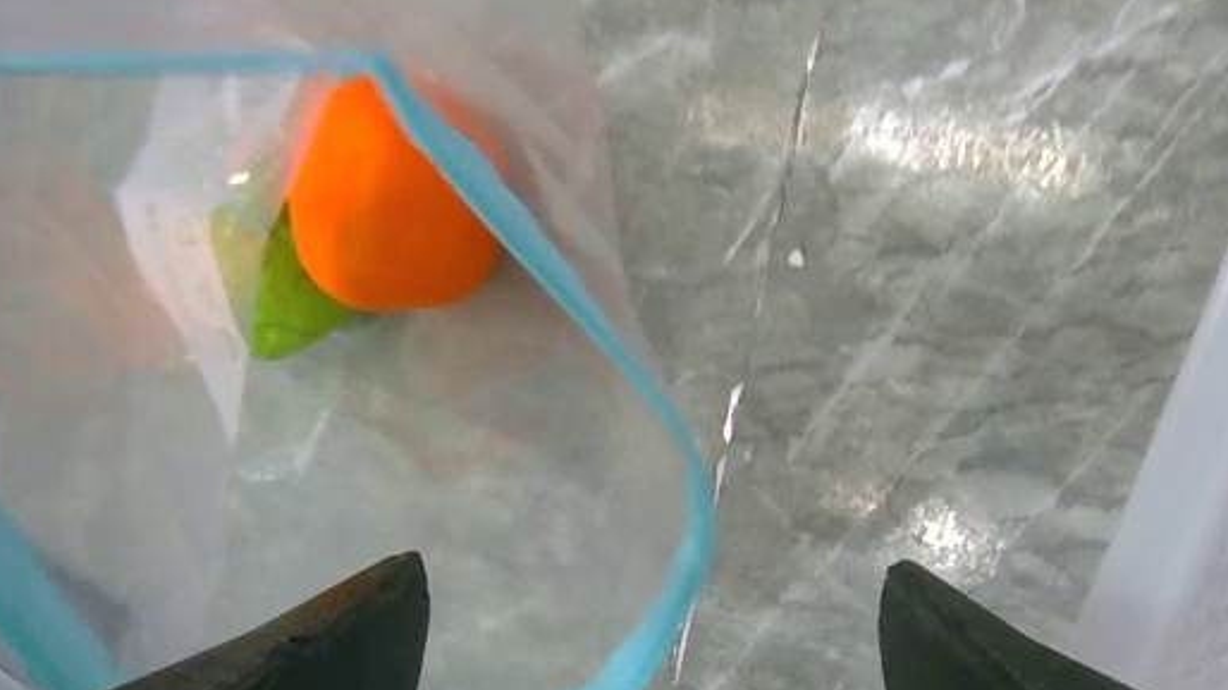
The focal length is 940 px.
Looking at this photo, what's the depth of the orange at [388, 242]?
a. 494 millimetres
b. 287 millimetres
b.
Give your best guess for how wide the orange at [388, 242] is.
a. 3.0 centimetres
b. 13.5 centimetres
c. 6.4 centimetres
c.
